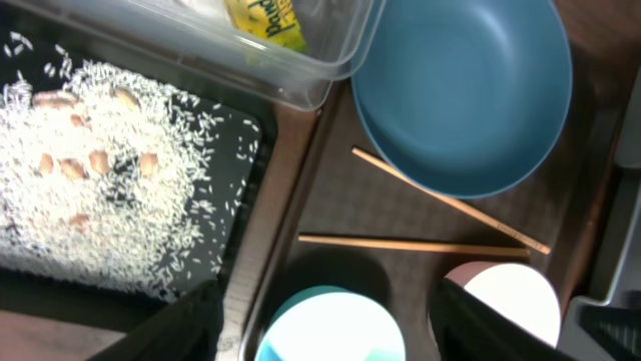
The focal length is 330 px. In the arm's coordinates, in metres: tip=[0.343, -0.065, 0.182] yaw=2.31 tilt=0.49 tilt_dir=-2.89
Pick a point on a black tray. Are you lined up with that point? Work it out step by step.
Black tray: at (63, 301)
Going straight down, the gripper lands at: (268, 213)
Error right in the image ~ -0.154 m
Error up in the image ~ -0.062 m
Image right, in the arm's axes = (cos(yaw), sin(yaw)) = (cos(2.31), sin(2.31)) = (-0.674, 0.739)
Image up, in the arm's axes = (-sin(yaw), cos(yaw)) = (-0.739, -0.674)
Move = error right * image right + error up * image up = -0.154 * (-0.674, 0.739) + (-0.062) * (-0.739, -0.674) = (0.150, -0.072) m
Goal = tip + move = (0.343, -0.065) + (0.150, -0.072) = (0.493, -0.137) m
Length of the move = sqrt(0.150**2 + (-0.072)**2) = 0.166 m
Lined up (within 0.02 m)? 0.166 >= 0.02, so no
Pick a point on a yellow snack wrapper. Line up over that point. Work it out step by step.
Yellow snack wrapper: at (263, 18)
Going straight down, the gripper lands at: (268, 213)
Error right in the image ~ -0.007 m
Error up in the image ~ 0.150 m
Image right, in the arm's axes = (cos(yaw), sin(yaw)) = (cos(2.31), sin(2.31)) = (-0.674, 0.739)
Image up, in the arm's axes = (-sin(yaw), cos(yaw)) = (-0.739, -0.674)
Move = error right * image right + error up * image up = -0.007 * (-0.674, 0.739) + 0.150 * (-0.739, -0.674) = (-0.106, -0.106) m
Goal = tip + move = (0.343, -0.065) + (-0.106, -0.106) = (0.237, -0.171) m
Length of the move = sqrt((-0.106)**2 + (-0.106)**2) = 0.150 m
Lined up to begin with (within 0.02 m)? 0.150 >= 0.02, so no
